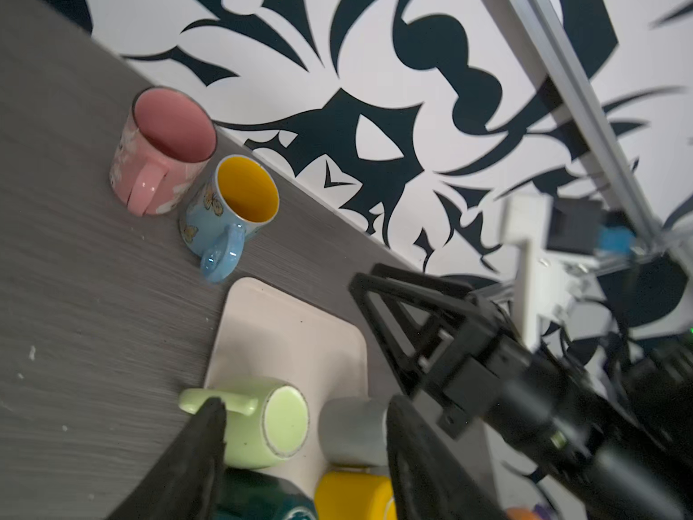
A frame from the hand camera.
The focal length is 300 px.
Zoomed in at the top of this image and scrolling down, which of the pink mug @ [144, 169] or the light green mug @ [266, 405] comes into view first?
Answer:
The pink mug.
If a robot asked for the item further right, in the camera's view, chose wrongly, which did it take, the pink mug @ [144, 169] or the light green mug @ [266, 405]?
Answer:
The pink mug.
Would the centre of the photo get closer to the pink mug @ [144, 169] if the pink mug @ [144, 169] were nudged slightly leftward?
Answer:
No.
